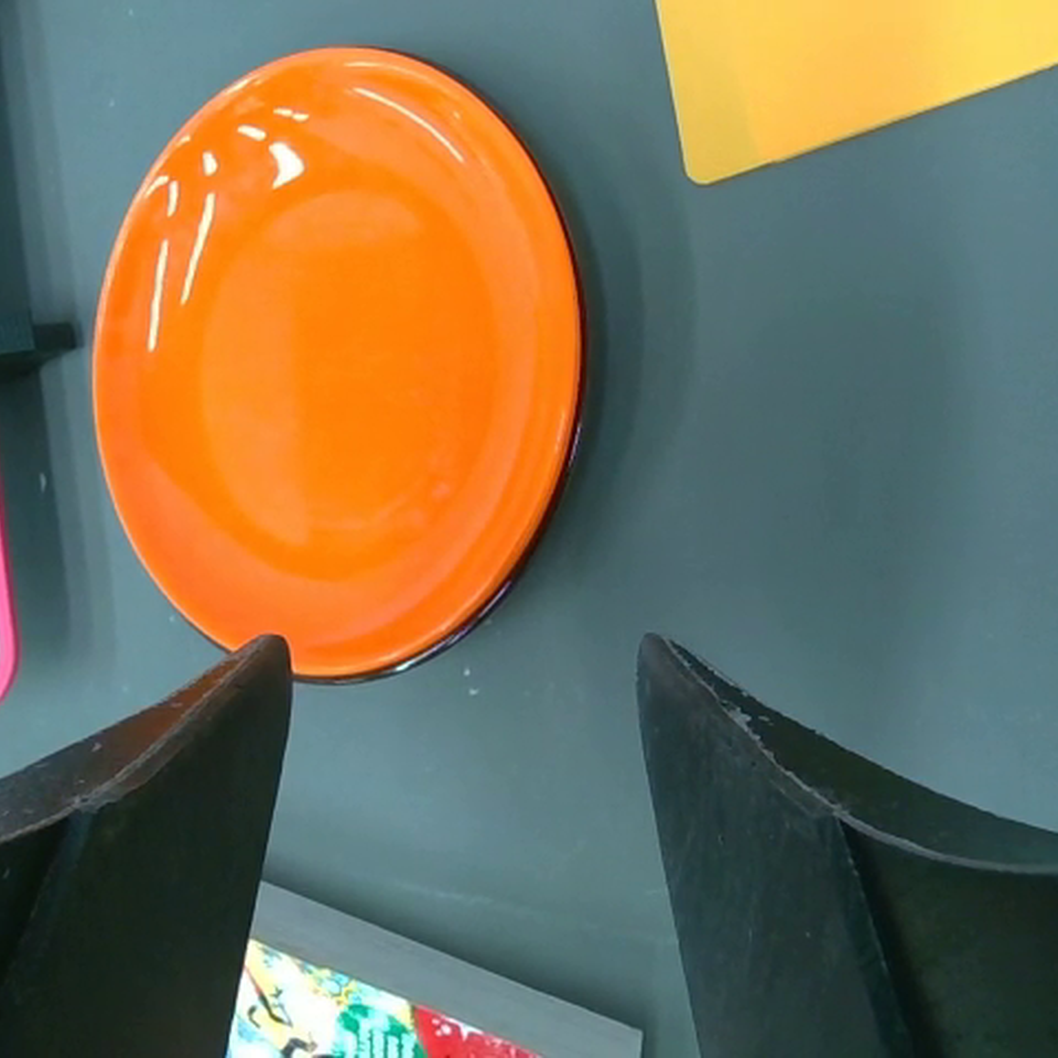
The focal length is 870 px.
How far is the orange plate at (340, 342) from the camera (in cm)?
20.5
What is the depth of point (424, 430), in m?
0.21
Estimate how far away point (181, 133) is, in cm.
22.5
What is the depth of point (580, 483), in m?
0.20
